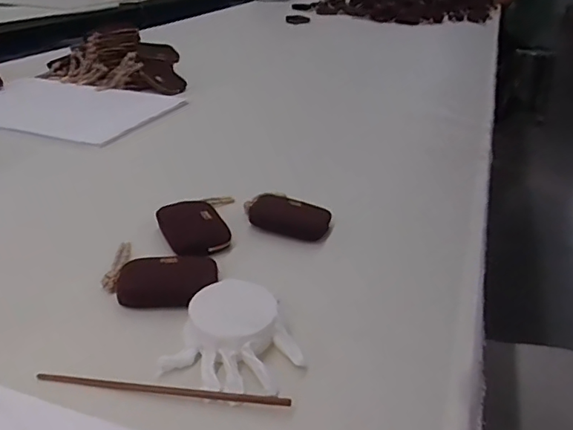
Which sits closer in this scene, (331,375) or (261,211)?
(331,375)

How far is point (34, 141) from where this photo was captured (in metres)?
1.02

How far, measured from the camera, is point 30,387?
19.38 inches

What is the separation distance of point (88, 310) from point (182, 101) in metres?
0.82

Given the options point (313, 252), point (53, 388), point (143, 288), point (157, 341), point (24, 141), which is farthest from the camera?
point (24, 141)

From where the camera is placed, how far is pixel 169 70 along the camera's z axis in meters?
1.47

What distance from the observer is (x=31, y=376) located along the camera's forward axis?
505mm

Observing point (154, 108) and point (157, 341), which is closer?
point (157, 341)

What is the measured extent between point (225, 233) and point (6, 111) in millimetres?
831

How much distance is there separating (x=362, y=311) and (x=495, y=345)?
0.46 metres

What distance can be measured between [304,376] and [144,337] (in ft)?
0.58

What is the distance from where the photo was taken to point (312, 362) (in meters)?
0.54

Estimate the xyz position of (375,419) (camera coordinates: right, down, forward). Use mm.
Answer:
(83, 190, 477)

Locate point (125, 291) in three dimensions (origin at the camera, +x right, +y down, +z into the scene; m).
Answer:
(-0.192, 0.091, 0.611)

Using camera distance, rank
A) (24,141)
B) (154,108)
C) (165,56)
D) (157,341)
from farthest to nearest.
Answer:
(165,56)
(154,108)
(24,141)
(157,341)

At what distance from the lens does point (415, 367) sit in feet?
1.72

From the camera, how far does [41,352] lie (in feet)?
1.75

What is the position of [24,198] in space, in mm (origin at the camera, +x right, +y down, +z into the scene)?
(-440, -27, 868)

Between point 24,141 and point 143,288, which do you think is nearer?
point 143,288

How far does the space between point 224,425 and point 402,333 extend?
216 mm

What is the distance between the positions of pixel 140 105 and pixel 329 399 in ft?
3.43

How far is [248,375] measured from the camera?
1.710 ft

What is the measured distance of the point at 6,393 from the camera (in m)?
0.48
